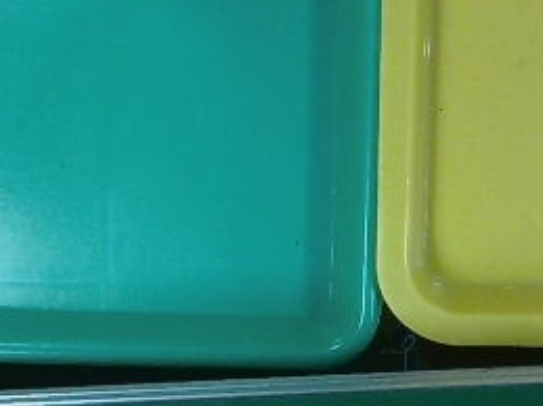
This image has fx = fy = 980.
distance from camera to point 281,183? 454 mm
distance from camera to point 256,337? 441 mm
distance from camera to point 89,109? 454 mm
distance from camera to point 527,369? 400 mm
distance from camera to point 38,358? 437 mm
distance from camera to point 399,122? 426 mm
